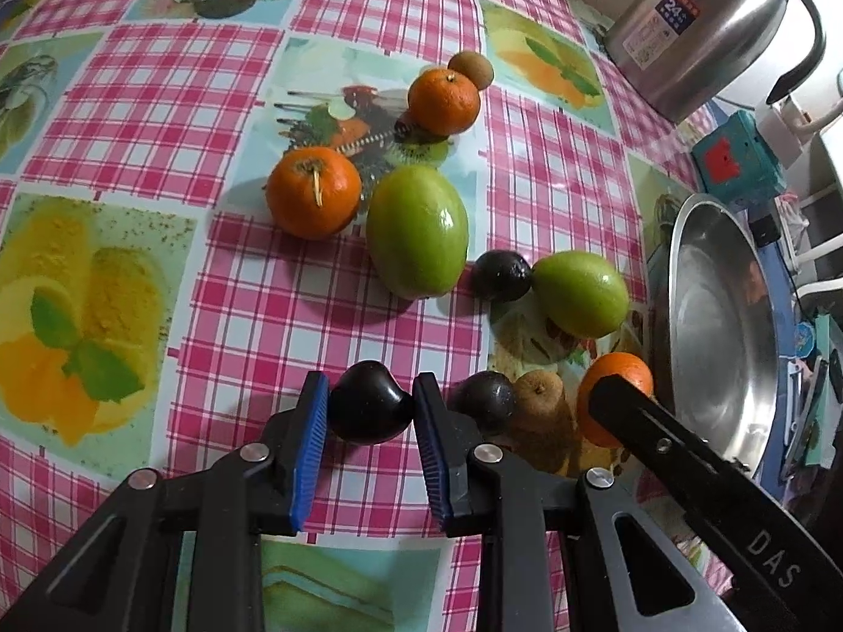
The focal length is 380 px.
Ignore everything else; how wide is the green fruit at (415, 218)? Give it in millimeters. 37
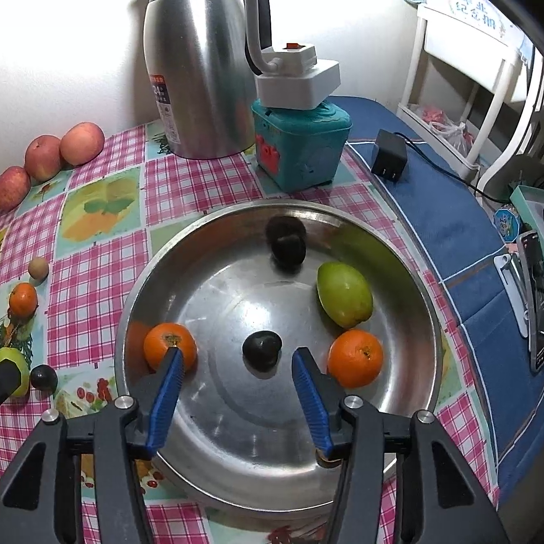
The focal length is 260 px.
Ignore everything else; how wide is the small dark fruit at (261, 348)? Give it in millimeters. 25
